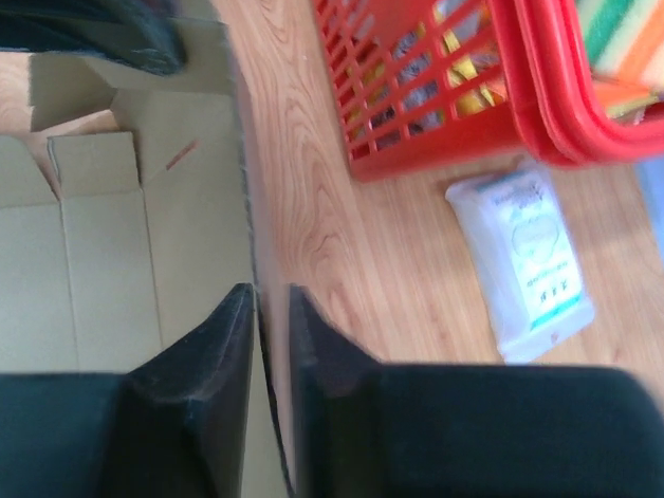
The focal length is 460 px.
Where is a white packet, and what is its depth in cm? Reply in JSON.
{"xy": [505, 204], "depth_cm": 36.8}
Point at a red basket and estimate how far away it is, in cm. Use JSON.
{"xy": [415, 128], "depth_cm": 26.0}
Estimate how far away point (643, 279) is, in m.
0.45
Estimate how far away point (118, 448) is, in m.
0.04
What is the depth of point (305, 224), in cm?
37.1
